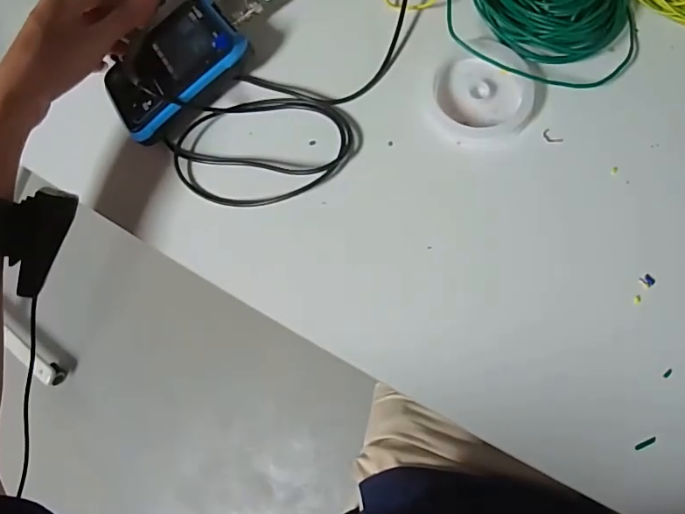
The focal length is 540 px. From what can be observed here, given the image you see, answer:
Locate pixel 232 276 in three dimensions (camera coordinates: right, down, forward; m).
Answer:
(-0.067, 0.012, 0.326)

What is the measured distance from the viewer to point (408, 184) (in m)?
0.308

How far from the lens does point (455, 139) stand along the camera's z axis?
0.307 meters

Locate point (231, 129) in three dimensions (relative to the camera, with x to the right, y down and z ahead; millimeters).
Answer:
(-73, -86, 347)

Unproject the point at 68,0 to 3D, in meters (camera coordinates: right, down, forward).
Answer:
(-0.187, -0.182, 0.309)

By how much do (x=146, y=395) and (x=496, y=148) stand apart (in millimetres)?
1082

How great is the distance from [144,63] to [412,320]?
25.1 cm

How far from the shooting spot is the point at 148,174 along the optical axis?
356mm

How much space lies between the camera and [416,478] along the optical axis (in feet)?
1.491

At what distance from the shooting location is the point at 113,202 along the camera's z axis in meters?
0.364

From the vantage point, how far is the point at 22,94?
0.879 feet

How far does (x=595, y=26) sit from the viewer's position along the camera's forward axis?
0.273 meters

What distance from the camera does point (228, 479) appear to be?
3.550 feet

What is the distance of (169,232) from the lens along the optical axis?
0.345 meters
